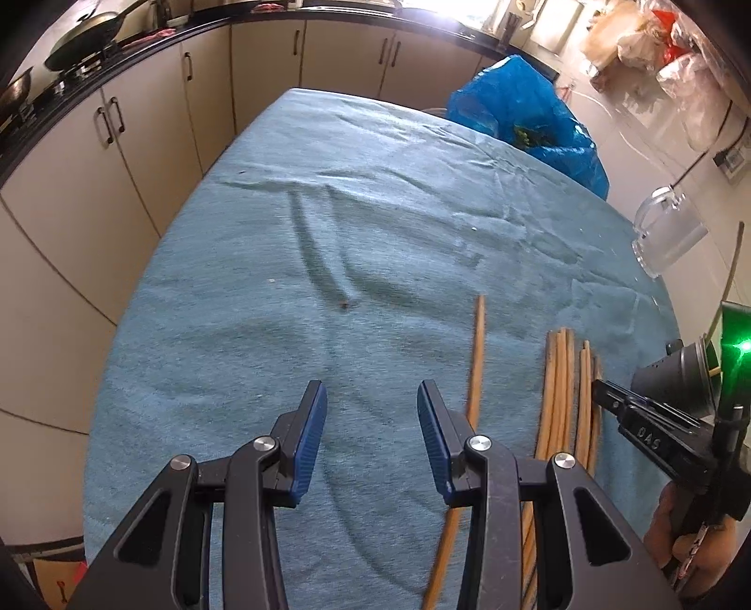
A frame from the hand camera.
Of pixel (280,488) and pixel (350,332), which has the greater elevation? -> Pixel (280,488) is higher.
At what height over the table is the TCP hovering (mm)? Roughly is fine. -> The drop is 27 mm.
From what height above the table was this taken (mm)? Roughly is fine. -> The camera is at 157 mm.
